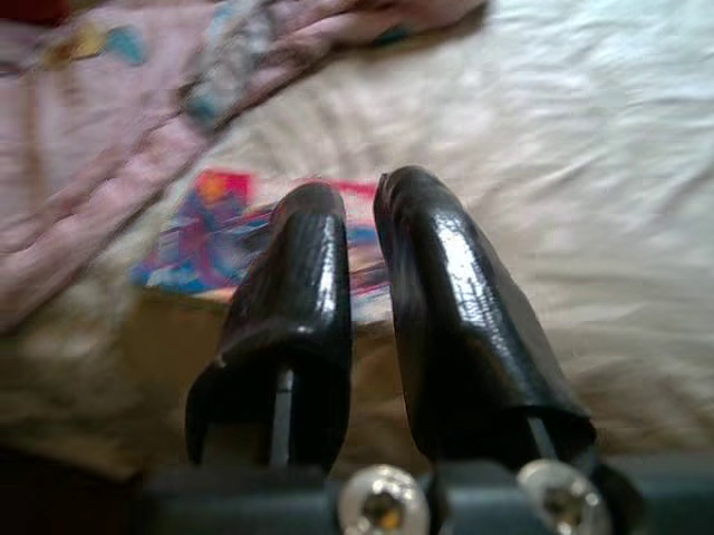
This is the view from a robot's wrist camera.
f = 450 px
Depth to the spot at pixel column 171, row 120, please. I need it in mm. 459mm
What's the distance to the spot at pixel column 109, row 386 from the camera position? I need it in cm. 36.1cm
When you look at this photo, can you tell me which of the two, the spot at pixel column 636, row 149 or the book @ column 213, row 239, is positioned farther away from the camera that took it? the spot at pixel column 636, row 149
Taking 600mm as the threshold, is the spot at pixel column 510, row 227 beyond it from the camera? no
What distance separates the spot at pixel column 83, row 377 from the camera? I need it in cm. 36.3cm
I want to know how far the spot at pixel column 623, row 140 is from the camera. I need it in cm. 46.1cm
